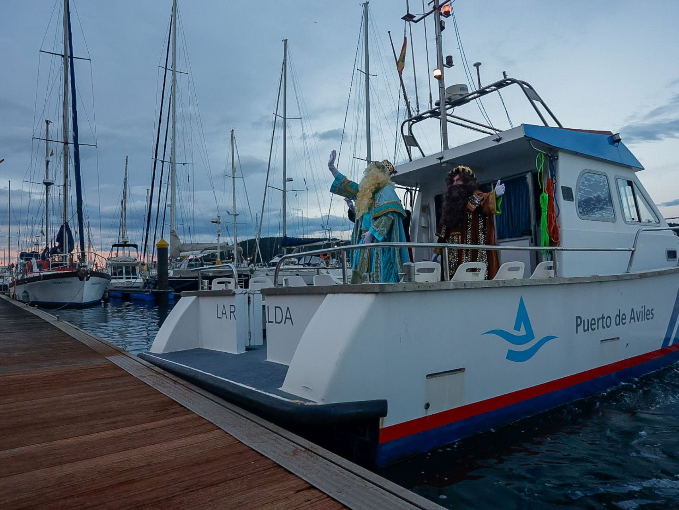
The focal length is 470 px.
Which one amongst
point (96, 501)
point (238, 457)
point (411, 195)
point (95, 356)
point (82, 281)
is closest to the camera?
point (96, 501)

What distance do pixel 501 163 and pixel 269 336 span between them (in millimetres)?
3952

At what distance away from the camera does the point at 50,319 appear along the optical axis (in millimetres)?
11789

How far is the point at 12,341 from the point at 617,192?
9.92 metres

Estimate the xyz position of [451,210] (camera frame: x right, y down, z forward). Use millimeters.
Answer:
(1244, -490, 5237)

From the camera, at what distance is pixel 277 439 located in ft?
9.64

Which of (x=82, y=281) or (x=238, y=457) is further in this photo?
(x=82, y=281)

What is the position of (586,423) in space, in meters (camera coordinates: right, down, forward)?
(2.36, 1.61, 4.52)

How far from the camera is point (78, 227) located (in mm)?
21504

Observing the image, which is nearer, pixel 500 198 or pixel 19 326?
pixel 500 198

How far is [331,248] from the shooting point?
3681mm

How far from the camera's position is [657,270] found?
5873 millimetres

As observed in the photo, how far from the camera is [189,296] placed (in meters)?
6.13

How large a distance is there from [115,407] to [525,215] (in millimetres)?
5202

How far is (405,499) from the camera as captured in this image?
2.15 m

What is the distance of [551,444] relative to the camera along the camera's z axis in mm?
3998

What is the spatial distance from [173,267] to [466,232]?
27735 millimetres

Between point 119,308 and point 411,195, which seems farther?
point 119,308

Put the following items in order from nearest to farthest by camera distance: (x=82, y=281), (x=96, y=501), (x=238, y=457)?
(x=96, y=501) < (x=238, y=457) < (x=82, y=281)

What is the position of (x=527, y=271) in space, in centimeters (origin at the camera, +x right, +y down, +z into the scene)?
(243, 21, 608)

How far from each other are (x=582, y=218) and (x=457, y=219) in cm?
176

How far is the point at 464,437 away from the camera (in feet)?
12.7

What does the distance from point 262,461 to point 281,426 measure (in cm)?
135
